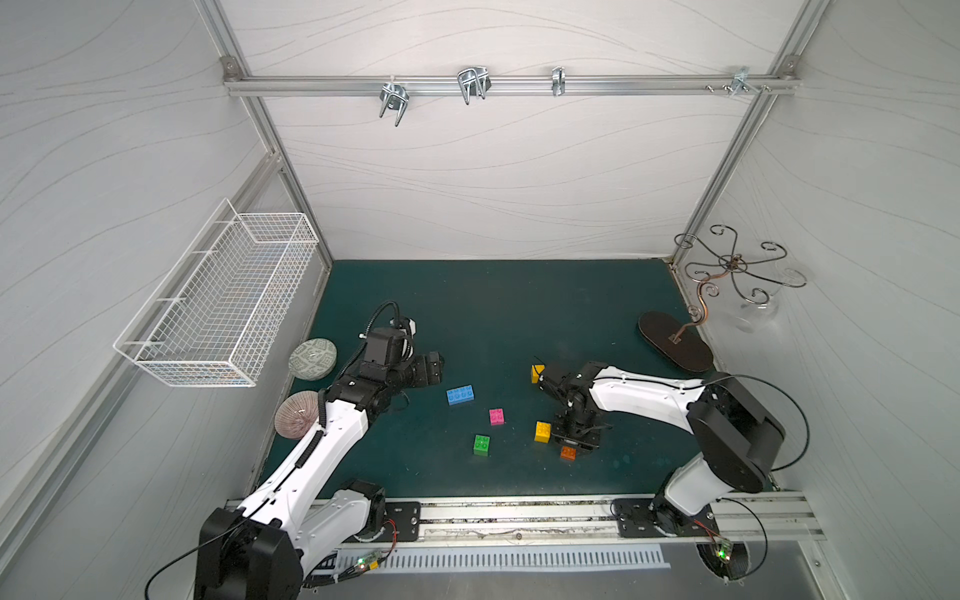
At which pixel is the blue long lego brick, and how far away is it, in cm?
(456, 396), 91.6 cm
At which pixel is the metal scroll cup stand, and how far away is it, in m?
(711, 272), 0.814 m
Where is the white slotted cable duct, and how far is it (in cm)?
(343, 560), 71.0 cm
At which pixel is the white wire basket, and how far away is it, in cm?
(211, 317), 69.3 cm
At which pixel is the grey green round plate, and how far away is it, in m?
(311, 359), 0.977 m
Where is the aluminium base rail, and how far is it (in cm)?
(753, 519), 68.8 cm
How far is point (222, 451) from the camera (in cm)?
76.0
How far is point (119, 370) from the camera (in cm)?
53.5
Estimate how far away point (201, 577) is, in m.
0.395
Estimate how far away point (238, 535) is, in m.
0.429
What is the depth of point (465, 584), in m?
0.688
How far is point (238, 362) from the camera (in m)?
0.568
